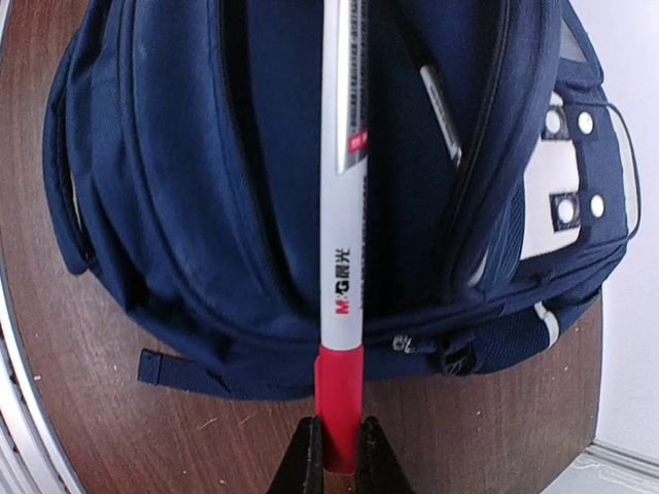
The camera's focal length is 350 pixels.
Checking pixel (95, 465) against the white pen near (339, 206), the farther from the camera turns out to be pixel (95, 465).
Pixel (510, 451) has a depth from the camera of 356 millimeters.
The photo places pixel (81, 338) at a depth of 197 millimeters.
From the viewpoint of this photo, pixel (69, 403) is 189 millimeters away.
